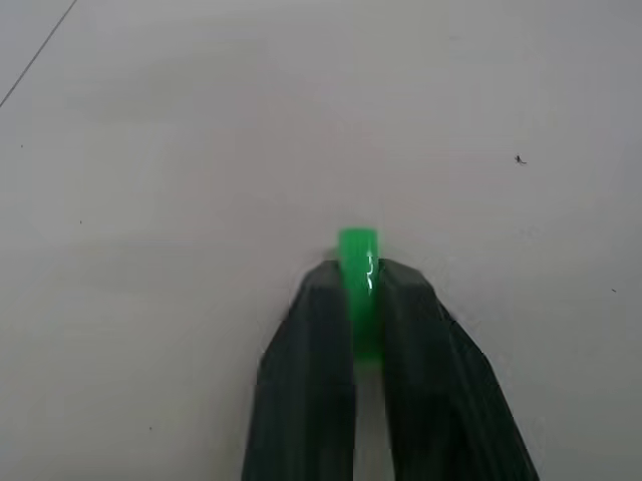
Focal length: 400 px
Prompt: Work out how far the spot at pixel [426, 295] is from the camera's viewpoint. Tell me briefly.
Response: It's 2.9 inches away.

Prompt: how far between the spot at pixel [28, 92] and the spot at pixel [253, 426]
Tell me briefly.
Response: It's about 6.8 inches.

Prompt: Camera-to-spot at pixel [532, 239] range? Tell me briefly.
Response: The spot at pixel [532, 239] sits about 4.0 inches away.

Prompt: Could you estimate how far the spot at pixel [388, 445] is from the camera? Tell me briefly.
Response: Somewhere near 3.2 inches.

